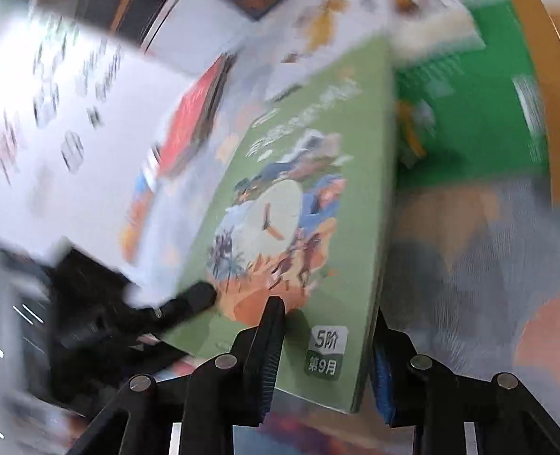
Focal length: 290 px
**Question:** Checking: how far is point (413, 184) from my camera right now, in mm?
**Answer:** 146

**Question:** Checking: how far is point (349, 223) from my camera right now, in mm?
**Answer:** 114

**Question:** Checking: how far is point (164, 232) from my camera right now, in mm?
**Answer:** 472

